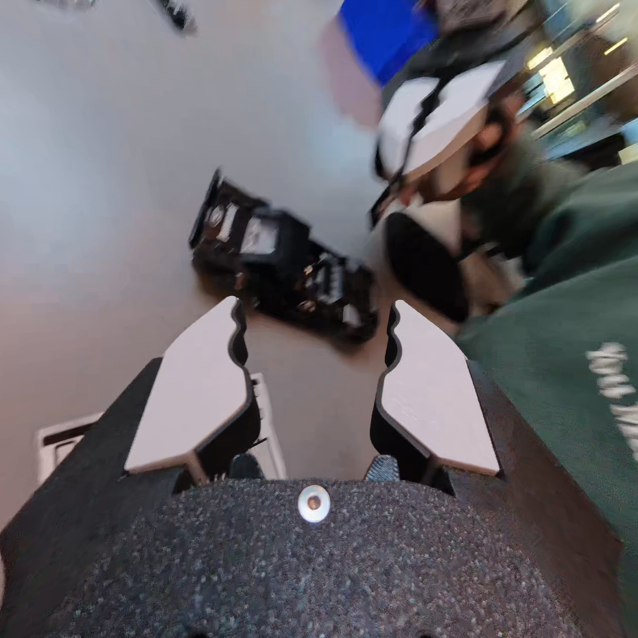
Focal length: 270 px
- How far does the camera sit from the spot at [137, 16] in inches? Format: JSON
- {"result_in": 8.2}
- How much extra distance from the camera does the spot at [511, 381] have compared with the spot at [18, 138] in inches? Format: JSON
- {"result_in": 4.6}
- Say how far the spot at [511, 381] is from the spot at [386, 311]. Give it in inches. Format: JSON
- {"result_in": 5.3}
